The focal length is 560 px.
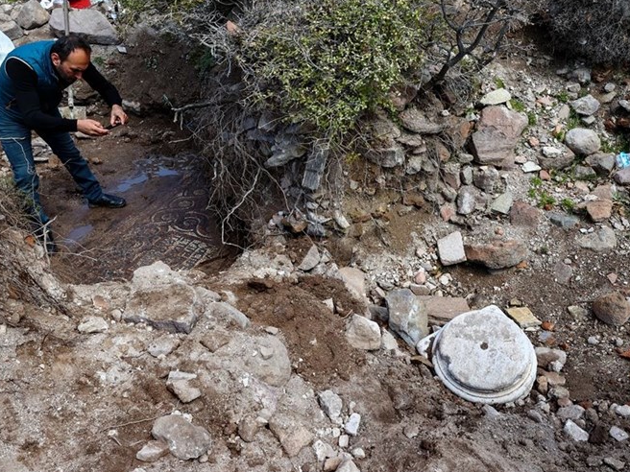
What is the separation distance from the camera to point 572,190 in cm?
453

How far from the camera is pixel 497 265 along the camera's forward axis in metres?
4.13

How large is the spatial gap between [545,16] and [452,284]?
298 cm

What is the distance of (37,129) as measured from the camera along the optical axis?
4304 millimetres

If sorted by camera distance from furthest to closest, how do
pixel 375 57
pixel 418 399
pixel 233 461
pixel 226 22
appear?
1. pixel 226 22
2. pixel 375 57
3. pixel 418 399
4. pixel 233 461

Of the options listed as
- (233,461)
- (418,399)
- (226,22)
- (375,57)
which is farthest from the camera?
(226,22)

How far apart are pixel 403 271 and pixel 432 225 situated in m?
0.49

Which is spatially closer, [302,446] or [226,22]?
[302,446]

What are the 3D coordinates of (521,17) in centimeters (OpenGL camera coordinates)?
(181, 191, -474)

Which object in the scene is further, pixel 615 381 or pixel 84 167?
pixel 84 167

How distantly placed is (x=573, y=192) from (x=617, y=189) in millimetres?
377

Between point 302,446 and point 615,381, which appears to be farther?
point 615,381

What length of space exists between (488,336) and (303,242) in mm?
1540

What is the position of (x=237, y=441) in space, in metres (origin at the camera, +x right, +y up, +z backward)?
(-0.38, -1.03, -2.81)

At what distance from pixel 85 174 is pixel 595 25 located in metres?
4.79

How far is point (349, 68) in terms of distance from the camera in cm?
392

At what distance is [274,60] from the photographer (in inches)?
160

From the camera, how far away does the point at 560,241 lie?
427cm

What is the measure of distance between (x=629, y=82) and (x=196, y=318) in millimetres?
4437

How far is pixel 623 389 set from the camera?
3311mm

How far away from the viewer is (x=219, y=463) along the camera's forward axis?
2709 mm

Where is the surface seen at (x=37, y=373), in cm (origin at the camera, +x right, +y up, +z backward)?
(-139, -70, -296)

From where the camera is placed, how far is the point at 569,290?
4.01 meters
